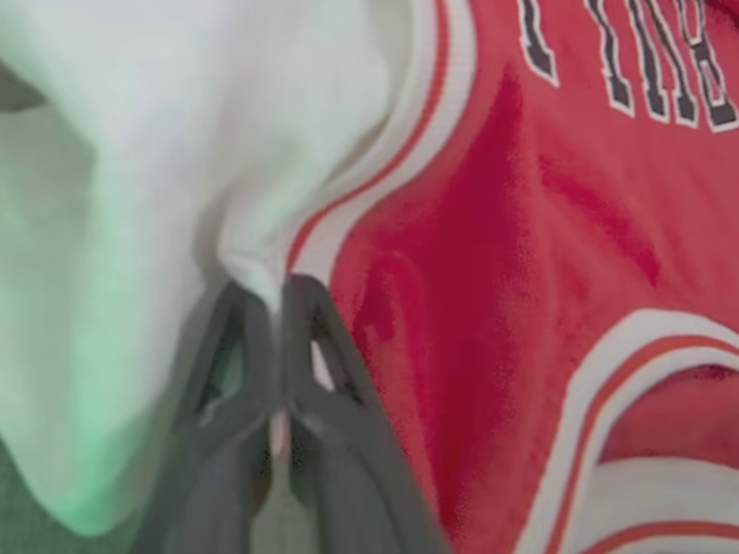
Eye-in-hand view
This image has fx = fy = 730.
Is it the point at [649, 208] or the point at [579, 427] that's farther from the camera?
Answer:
The point at [649, 208]
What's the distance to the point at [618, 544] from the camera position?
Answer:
18.3cm
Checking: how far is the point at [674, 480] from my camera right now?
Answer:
19.7cm
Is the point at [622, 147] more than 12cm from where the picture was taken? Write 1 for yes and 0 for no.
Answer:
1
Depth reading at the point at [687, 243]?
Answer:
22.3cm
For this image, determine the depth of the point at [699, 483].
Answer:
20.2cm
